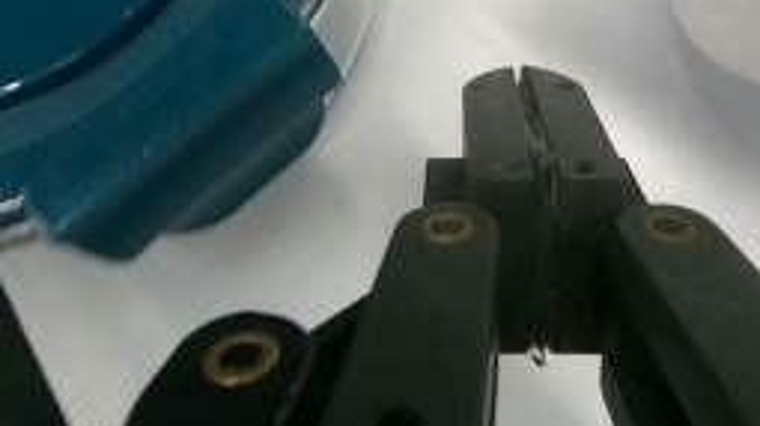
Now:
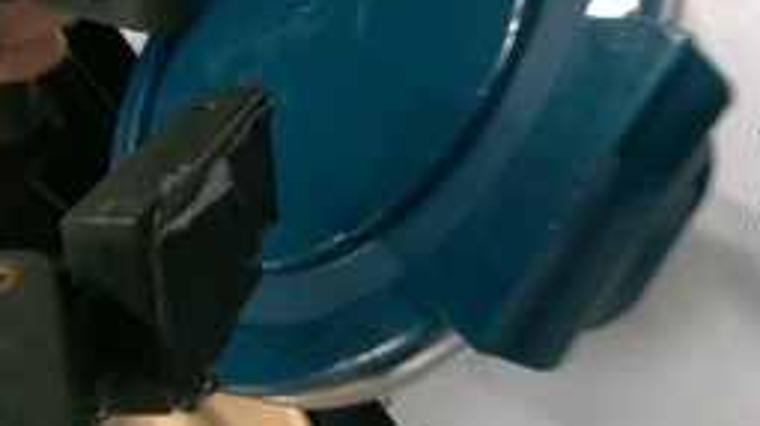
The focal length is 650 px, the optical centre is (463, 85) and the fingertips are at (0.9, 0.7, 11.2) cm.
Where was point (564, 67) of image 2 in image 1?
[207, 18]
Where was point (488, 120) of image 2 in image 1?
[130, 38]
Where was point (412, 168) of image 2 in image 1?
[39, 58]
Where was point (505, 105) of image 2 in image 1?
[149, 30]
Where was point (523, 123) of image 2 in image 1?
[157, 51]
